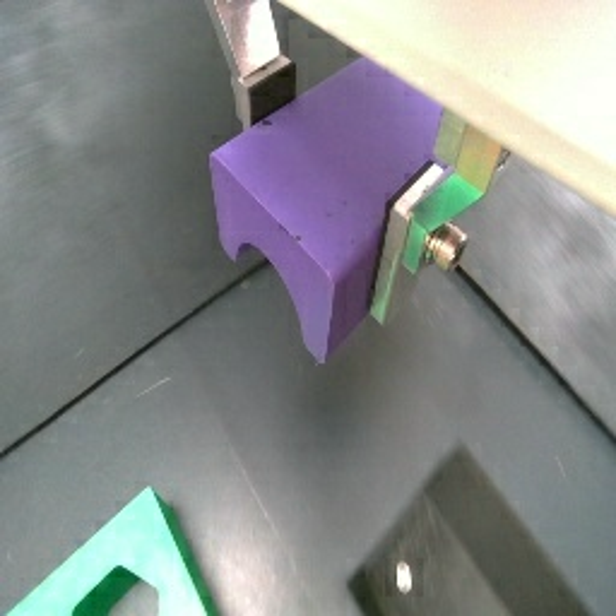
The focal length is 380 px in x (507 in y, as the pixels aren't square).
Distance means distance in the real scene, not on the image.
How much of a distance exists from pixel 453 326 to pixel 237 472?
0.22m

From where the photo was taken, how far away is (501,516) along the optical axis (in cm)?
25.1

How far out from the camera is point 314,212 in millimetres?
131

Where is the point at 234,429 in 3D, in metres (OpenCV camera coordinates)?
(-0.053, 0.072, 0.303)

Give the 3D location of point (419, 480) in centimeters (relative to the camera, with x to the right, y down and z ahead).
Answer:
(9.2, 9.9, 29.2)

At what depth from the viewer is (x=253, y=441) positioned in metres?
0.30

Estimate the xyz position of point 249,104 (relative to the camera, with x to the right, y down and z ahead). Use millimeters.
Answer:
(-21, -63, 153)

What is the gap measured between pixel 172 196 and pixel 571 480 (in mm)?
366

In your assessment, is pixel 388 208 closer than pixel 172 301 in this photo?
Yes

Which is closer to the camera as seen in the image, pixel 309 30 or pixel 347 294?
pixel 347 294

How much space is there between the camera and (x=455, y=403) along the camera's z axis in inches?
12.53

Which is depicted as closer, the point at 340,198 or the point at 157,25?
the point at 340,198

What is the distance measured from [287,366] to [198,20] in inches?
8.98

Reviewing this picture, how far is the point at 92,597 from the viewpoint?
0.22 m

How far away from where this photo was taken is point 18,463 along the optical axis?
0.29m

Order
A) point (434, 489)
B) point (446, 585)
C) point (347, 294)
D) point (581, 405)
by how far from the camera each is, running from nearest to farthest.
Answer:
point (347, 294), point (446, 585), point (434, 489), point (581, 405)

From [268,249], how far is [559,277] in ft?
0.97

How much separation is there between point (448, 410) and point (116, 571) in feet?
0.84

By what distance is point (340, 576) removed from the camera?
0.862 ft

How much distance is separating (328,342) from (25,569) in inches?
10.46

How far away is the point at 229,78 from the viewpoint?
0.32 meters

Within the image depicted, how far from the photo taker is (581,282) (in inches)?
12.36

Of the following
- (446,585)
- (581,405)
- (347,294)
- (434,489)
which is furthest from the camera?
(581,405)
